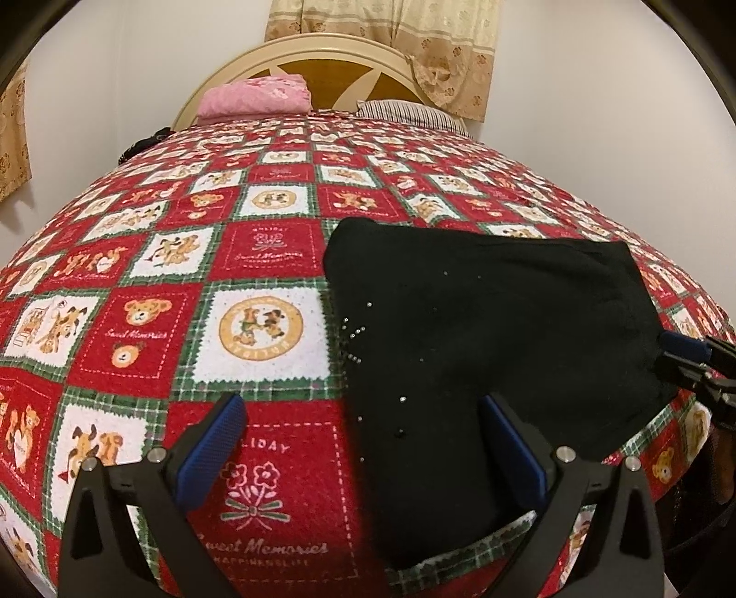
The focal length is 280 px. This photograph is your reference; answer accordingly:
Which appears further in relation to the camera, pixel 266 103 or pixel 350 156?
pixel 266 103

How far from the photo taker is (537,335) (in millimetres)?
128

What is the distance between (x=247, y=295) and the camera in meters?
0.176

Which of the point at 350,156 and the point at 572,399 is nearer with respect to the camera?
the point at 572,399

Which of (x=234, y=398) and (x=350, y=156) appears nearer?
(x=234, y=398)

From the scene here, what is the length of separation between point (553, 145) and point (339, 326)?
218.0 cm

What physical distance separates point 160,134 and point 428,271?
1921mm

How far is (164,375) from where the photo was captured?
0.123 m

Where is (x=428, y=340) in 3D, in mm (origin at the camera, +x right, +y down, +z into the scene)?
(30, 12, 122)

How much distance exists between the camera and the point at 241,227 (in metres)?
0.242

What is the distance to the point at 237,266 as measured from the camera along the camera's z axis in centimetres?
19.9

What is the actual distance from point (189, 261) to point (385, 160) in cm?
42.5

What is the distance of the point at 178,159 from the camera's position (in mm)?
466

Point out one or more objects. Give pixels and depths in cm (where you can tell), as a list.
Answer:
- pink folded cloth (258, 97): 97.4 cm
- black pants (483, 331): 12.6 cm
- cream headboard (322, 51)
- striped pillow (410, 113): 121.1 cm

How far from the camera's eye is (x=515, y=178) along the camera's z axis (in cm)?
59.7

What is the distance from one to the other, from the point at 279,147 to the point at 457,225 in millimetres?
405

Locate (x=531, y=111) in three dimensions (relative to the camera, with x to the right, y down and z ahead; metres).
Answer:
(1.306, -1.540, 1.417)

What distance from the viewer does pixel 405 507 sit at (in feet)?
0.262
